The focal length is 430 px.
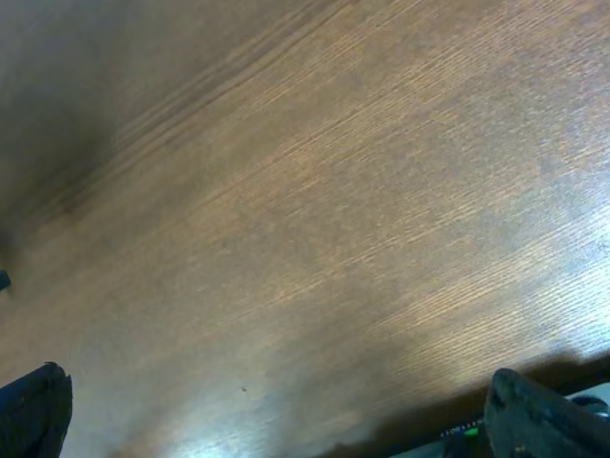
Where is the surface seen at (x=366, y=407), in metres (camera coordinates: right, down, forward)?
(0.050, 0.147, 0.360)

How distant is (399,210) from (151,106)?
241 millimetres

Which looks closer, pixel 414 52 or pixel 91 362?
pixel 414 52

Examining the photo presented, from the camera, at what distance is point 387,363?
35.3 centimetres

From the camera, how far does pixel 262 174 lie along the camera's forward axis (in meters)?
0.367

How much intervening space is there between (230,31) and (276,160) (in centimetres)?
11.8

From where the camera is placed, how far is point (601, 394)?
0.291m

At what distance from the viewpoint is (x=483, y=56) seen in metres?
0.316

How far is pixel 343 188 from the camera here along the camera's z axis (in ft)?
1.148

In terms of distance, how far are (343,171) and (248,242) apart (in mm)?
102

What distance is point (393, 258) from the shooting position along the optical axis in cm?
34.5

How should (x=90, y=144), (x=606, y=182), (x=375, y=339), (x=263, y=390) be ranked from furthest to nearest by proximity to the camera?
1. (x=90, y=144)
2. (x=263, y=390)
3. (x=375, y=339)
4. (x=606, y=182)

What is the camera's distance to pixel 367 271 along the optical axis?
351 mm

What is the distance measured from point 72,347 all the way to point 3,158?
21.7 cm

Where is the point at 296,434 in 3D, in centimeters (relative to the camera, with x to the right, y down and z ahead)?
(-0.7, 18.0, 37.8)

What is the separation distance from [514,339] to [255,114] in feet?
0.876

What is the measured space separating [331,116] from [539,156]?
0.499 ft

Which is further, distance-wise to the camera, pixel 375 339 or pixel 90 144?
pixel 90 144

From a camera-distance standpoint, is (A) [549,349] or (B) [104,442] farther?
(B) [104,442]

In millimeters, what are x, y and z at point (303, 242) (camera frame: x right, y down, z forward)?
(-2, 11, 363)

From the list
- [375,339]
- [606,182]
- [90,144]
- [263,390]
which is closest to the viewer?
[606,182]

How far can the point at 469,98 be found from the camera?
0.320 metres

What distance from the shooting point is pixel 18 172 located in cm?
43.9
